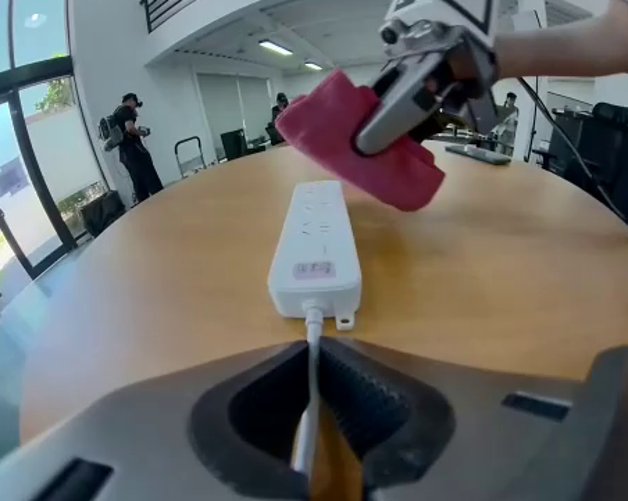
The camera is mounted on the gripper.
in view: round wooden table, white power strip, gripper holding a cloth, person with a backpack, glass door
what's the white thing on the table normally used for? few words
plugging in several electrical devices
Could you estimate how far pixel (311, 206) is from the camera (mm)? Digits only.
175
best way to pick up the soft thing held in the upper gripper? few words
pinch a fold between the jaws
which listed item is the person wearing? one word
backpack
